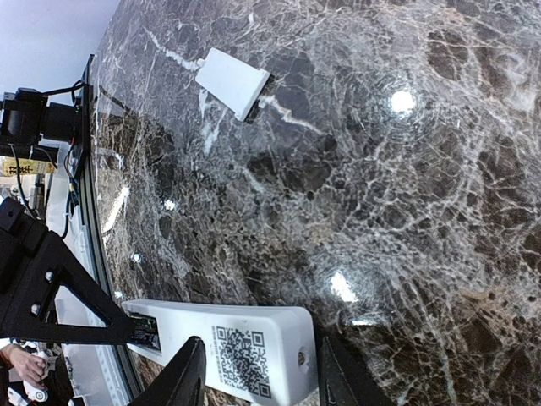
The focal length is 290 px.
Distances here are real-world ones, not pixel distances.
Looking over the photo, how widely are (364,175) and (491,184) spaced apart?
42 mm

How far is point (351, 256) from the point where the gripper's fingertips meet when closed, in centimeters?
4.5

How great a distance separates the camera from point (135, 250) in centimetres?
21.3

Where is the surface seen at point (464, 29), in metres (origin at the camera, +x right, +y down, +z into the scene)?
(0.066, -0.057, 0.067)

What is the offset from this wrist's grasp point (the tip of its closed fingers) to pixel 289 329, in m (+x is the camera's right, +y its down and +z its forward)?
(0.008, -0.011, -0.006)

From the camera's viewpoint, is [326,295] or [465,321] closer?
[465,321]

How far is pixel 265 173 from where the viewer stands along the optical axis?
0.123 m

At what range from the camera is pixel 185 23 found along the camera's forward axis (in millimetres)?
193

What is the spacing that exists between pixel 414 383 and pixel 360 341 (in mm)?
25

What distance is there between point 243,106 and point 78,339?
15.7 centimetres

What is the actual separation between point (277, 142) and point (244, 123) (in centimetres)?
2.4

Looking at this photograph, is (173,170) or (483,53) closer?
(483,53)

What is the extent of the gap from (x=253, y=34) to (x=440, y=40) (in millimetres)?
97

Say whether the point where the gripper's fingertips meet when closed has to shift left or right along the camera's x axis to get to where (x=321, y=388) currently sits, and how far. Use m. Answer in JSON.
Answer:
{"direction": "right", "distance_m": 0.021}

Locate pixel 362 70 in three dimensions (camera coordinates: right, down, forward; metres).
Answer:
(0.036, -0.049, 0.094)

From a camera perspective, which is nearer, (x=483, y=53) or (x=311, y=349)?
(x=483, y=53)

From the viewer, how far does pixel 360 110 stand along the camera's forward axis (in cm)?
9.5

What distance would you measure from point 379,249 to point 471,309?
0.036m

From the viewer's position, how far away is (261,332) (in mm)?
88

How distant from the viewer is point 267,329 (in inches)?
3.41

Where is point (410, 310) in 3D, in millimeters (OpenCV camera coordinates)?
(46, 33, 78)

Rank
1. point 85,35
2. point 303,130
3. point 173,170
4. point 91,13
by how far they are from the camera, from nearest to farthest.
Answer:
point 303,130, point 173,170, point 91,13, point 85,35

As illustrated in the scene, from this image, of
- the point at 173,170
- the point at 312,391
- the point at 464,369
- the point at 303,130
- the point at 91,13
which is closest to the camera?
the point at 464,369

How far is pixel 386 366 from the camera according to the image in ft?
0.263

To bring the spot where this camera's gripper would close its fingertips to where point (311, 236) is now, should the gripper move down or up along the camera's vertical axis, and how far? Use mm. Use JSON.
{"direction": "up", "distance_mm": 40}

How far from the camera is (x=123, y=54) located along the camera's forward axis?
0.302m

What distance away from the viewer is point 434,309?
0.239ft
